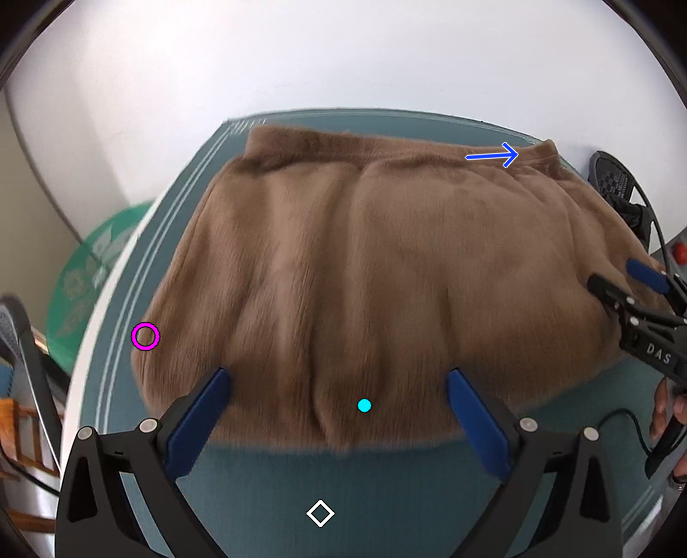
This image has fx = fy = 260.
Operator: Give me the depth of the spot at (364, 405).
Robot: roughly 10.5 cm
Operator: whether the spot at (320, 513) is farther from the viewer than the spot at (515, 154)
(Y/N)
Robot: N
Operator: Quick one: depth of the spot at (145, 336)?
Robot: roughly 11.4 cm
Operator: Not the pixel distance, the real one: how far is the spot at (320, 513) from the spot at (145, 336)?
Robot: roughly 13.2 cm
